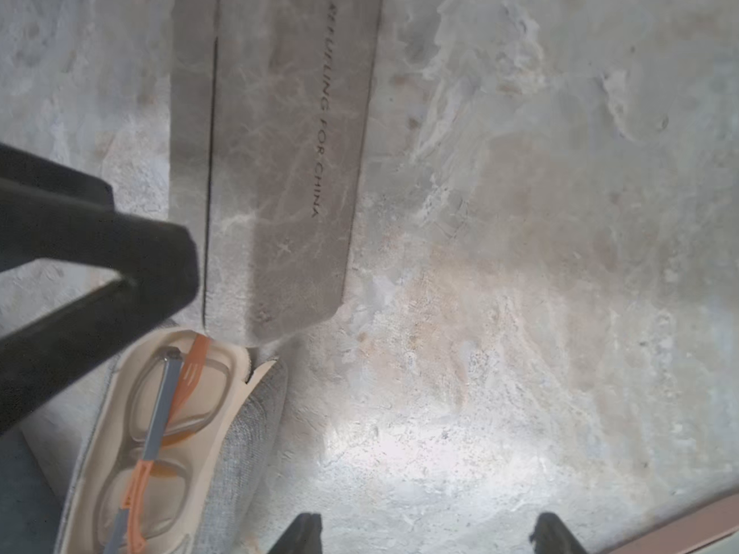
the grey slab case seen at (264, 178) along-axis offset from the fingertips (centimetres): 6.1
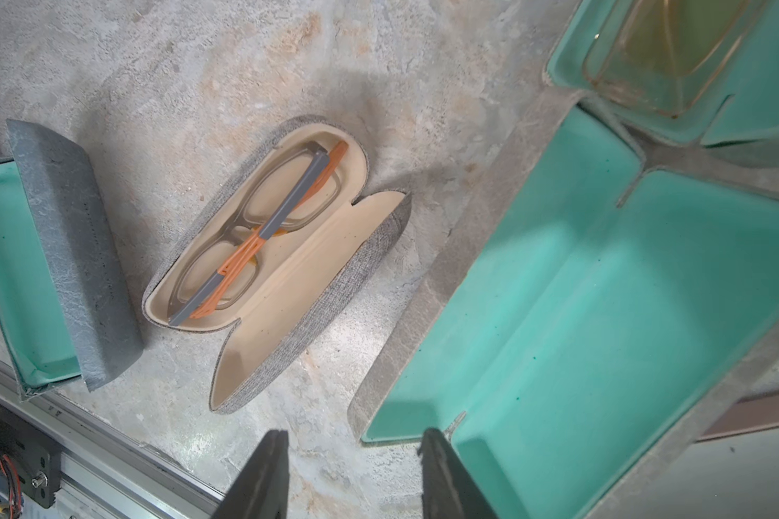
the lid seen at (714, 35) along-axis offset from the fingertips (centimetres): 8.8
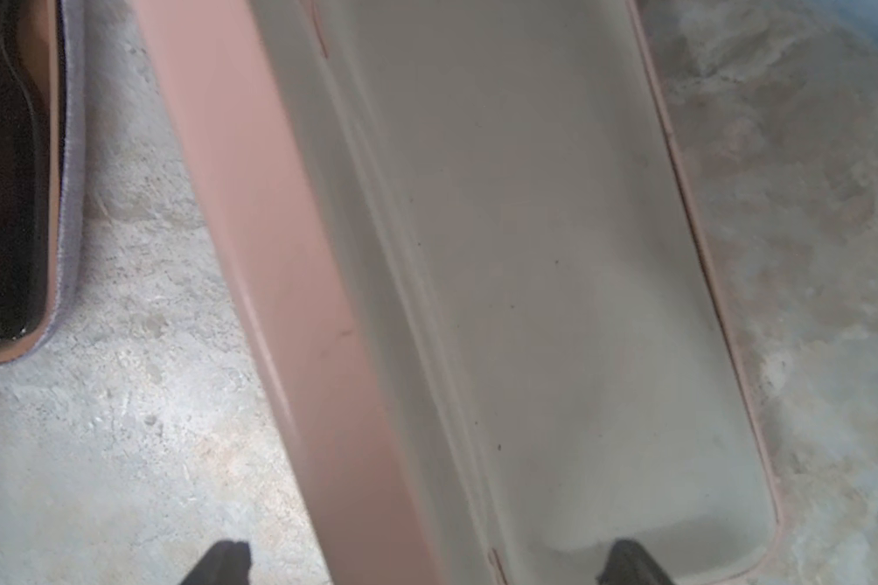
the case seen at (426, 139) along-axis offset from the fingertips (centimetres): 8.9
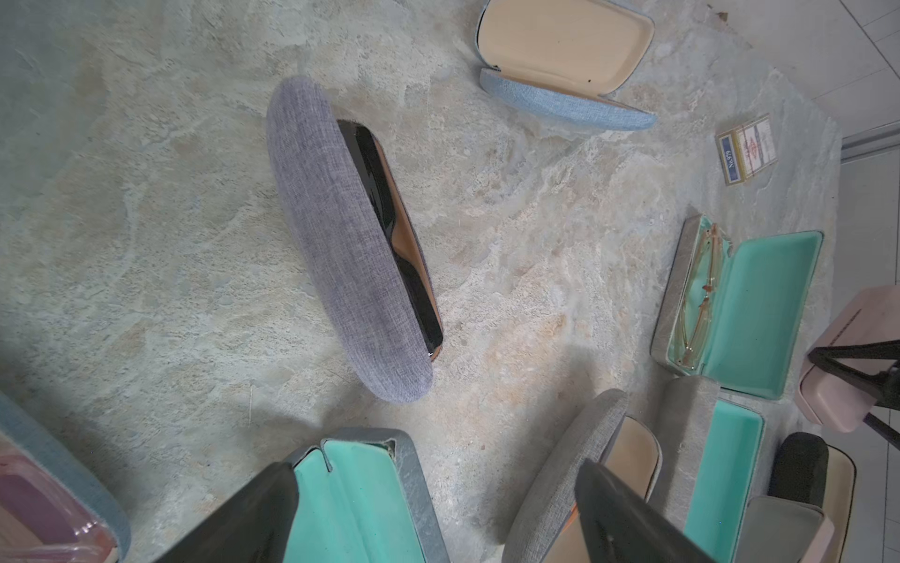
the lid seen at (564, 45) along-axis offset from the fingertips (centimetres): 26.4
